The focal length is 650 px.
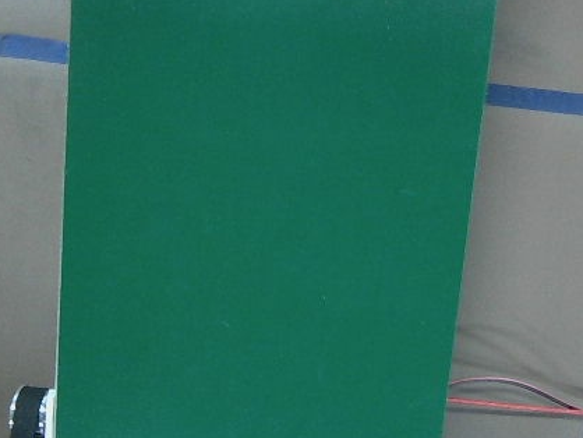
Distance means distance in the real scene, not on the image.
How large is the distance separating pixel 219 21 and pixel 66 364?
0.14 meters

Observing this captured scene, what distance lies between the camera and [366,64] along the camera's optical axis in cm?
23.2

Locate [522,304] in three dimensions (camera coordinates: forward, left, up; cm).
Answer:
(31.6, -11.3, -4.2)

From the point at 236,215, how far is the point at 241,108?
3.9 centimetres

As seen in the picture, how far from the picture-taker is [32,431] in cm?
27.0

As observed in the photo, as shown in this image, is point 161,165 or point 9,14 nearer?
point 161,165

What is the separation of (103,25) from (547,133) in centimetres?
20.4

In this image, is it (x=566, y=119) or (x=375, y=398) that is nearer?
(x=375, y=398)

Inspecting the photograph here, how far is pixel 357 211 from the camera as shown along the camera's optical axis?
0.24 meters

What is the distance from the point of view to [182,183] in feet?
0.77

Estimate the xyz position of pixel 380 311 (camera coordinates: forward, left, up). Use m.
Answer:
(0.241, -0.033, -0.035)

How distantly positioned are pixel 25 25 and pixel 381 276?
19.7cm

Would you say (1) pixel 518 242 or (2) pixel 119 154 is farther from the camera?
(1) pixel 518 242

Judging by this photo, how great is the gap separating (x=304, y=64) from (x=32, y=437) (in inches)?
7.41

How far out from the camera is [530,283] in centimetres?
31.5

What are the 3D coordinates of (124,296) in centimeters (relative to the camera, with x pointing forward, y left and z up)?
(23.9, 6.1, -2.9)

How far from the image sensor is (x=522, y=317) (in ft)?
1.04

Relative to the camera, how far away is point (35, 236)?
308 mm

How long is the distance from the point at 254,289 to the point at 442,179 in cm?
8.0

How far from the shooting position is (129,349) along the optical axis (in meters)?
0.24

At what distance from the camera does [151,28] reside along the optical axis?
0.751 ft
